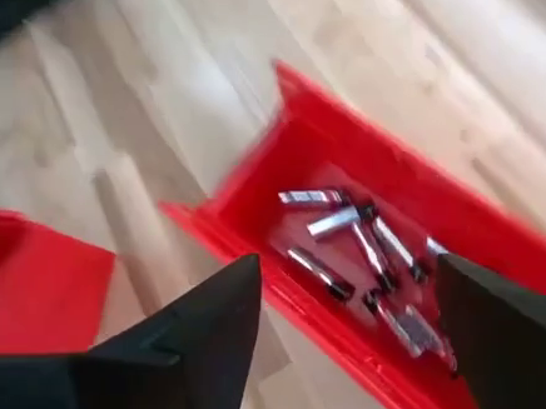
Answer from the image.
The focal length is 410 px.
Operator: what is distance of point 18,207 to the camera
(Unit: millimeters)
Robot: About 403 millimeters
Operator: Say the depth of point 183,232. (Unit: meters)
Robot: About 0.336 meters
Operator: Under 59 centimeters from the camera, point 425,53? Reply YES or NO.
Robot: YES
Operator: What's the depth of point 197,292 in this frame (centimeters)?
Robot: About 8.1 centimeters
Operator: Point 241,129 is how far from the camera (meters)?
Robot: About 0.342 meters
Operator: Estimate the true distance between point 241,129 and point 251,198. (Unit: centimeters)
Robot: About 8.0 centimeters
